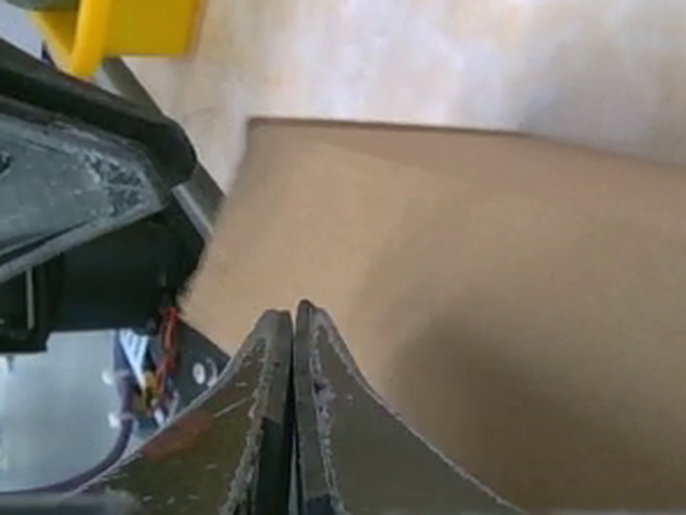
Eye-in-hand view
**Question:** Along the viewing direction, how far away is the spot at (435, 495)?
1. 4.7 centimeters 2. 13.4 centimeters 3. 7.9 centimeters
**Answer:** 3

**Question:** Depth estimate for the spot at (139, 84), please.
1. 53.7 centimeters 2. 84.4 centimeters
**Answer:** 1

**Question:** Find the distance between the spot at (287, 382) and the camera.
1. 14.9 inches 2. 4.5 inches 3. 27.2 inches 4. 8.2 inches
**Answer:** 2

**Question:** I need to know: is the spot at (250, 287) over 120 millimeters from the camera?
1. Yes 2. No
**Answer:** 1

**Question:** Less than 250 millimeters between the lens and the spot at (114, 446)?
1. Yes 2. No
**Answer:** 2

